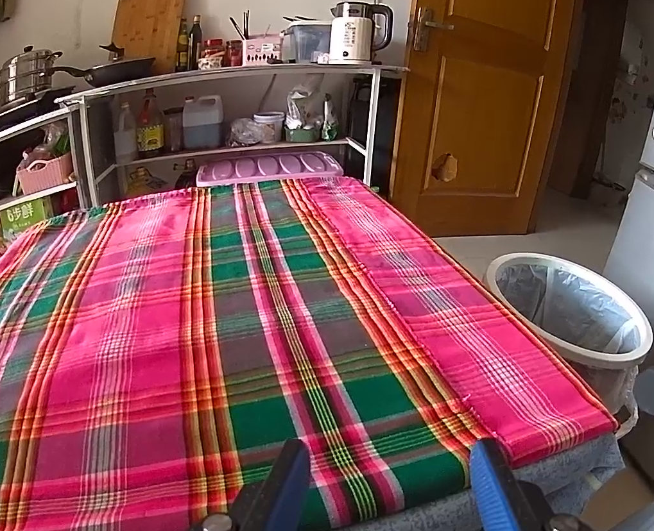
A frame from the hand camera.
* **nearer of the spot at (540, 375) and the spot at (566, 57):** the spot at (540, 375)
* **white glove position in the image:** not in view
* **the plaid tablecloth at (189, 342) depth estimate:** 285 millimetres
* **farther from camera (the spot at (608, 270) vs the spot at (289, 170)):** the spot at (289, 170)
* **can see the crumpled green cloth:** no
